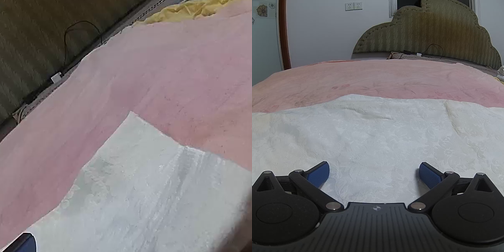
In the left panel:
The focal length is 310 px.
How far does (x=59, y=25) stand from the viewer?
4.641 feet

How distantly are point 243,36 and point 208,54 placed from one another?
0.128ft

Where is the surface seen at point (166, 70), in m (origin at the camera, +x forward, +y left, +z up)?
(0.334, -0.044, 0.061)

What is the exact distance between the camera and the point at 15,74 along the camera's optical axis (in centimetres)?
141.4

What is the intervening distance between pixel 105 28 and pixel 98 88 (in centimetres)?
108.4

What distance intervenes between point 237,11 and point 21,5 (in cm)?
124.4

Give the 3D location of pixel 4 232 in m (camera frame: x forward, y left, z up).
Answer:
(0.288, 0.125, -0.107)

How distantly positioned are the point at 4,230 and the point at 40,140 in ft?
0.639

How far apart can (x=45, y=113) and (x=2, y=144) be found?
168 mm

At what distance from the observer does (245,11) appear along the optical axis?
0.341m

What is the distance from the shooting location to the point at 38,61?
1427 millimetres

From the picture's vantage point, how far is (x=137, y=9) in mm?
1475

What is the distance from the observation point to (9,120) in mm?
1463

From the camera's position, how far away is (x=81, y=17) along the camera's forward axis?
1429 mm

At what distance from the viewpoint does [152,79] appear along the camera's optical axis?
1.122ft

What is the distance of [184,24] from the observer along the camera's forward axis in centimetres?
44.8

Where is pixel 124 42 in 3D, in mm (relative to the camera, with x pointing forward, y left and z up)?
(615, 2, 168)
